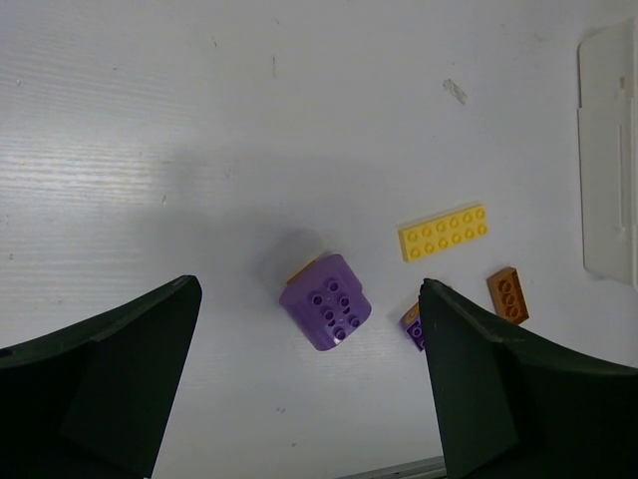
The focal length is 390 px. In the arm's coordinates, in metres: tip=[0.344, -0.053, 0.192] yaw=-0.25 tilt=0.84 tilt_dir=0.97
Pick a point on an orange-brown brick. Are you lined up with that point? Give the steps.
Orange-brown brick: at (505, 289)
Where the gripper would land, going straight down: (234, 240)
Offset right in the image ≈ 0.282 m
Offset up in the image ≈ -0.062 m
Image right, in the arm's axes = (cos(yaw), sin(yaw)) = (cos(-0.25), sin(-0.25)) = (0.969, -0.247)
Image up, in the arm's axes = (-sin(yaw), cos(yaw)) = (0.247, 0.969)
Move = offset right × image right + offset up × image up = 0.282 × (0.969, -0.247) + (-0.062) × (0.247, 0.969) = (0.258, -0.130) m
Goal = tip + move = (0.344, -0.053) + (0.258, -0.130) = (0.602, -0.183) m
Length of the move = √(0.258² + (-0.130)²) = 0.289 m
Lined up (within 0.02 m)? 0.289 ≥ 0.02, so no
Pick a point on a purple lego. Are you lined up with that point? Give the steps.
Purple lego: at (324, 299)
Where the gripper would land, going straight down: (234, 240)
Offset right in the image ≈ 0.059 m
Offset up in the image ≈ -0.043 m
Image right, in the arm's axes = (cos(yaw), sin(yaw)) = (cos(-0.25), sin(-0.25)) = (0.969, -0.247)
Image up, in the arm's axes = (-sin(yaw), cos(yaw)) = (0.247, 0.969)
Move = offset right × image right + offset up × image up = 0.059 × (0.969, -0.247) + (-0.043) × (0.247, 0.969) = (0.047, -0.056) m
Goal = tip + move = (0.344, -0.053) + (0.047, -0.056) = (0.391, -0.109) m
Length of the move = √(0.047² + (-0.056)²) = 0.073 m
Lined up (within 0.02 m)? 0.073 ≥ 0.02, so no
